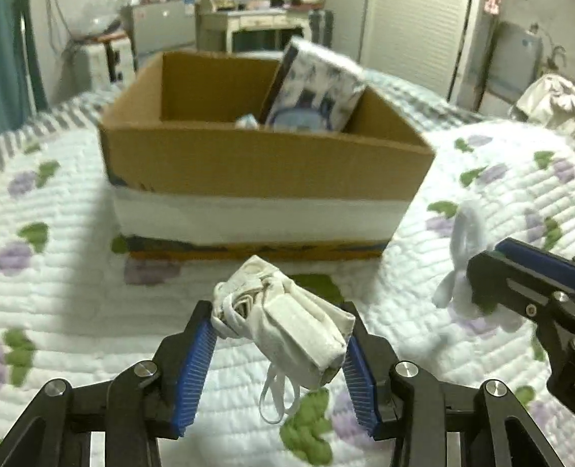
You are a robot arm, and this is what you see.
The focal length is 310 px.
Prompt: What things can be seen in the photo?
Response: An open box with a packet inside, crumpled white cloth items, gripper parts, background furniture

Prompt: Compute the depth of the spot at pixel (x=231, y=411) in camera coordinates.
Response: approximately 16 cm

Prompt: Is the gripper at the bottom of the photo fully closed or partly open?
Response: Partly open, around a whitish cloth item

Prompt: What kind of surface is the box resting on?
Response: It rests on a white quilted cloth with a green and purple print.

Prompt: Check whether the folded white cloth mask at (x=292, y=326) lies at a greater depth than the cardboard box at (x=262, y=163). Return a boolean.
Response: false

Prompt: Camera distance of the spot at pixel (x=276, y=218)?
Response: approximately 20 cm

